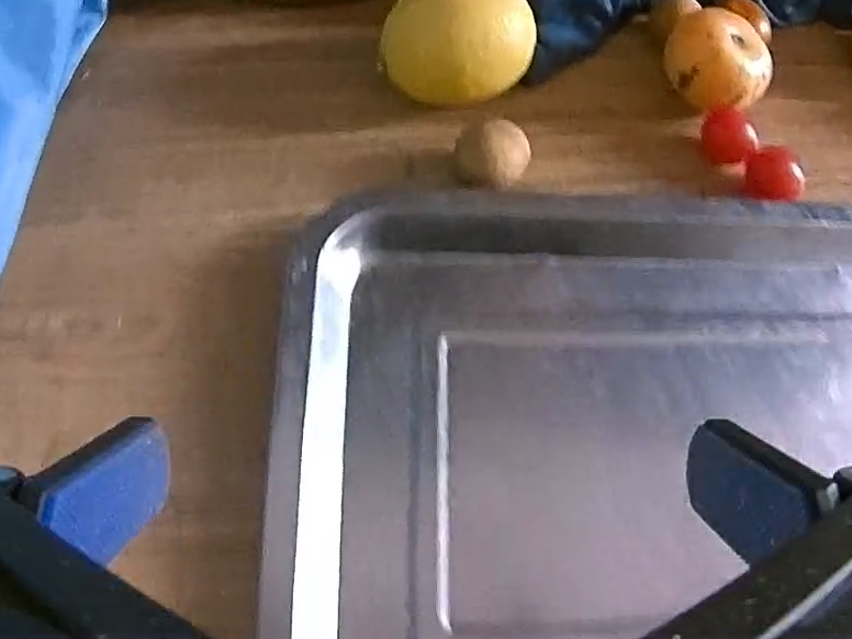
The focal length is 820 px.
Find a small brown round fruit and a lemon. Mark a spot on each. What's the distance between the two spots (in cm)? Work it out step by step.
Small brown round fruit: at (490, 157), depth ≈ 30.8 cm
Lemon: at (460, 38), depth ≈ 30.5 cm
Offset in the image plane ≈ 4.7 cm
Depth offset = 30.8 - 30.5 = 0.3 cm
Straight-line distance = sqrt(offset in the image plane^2 + depth offset^2) = sqrt(4.7^2 + 0.3^2) = 4.7 cm
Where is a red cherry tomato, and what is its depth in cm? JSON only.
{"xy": [771, 172], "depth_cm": 30.8}
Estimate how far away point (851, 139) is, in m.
0.340
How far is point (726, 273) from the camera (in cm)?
29.1
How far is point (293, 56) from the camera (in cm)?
35.5
